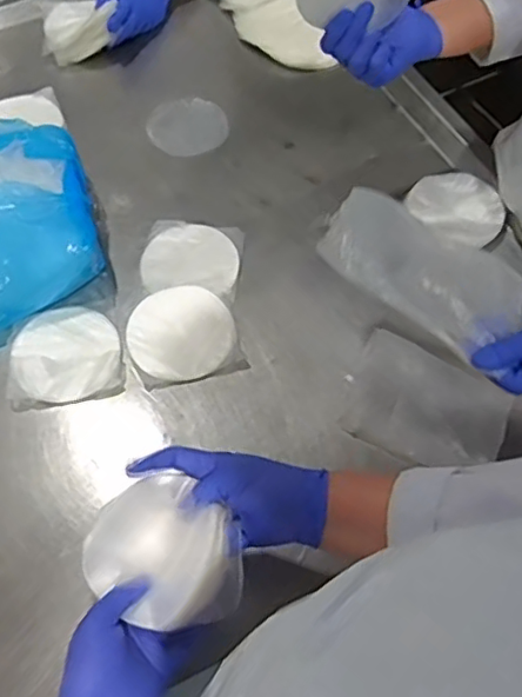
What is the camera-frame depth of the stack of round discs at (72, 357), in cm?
77.4
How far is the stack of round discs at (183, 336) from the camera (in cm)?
78.8
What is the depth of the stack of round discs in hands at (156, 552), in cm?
52.6
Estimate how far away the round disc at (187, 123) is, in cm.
98.2
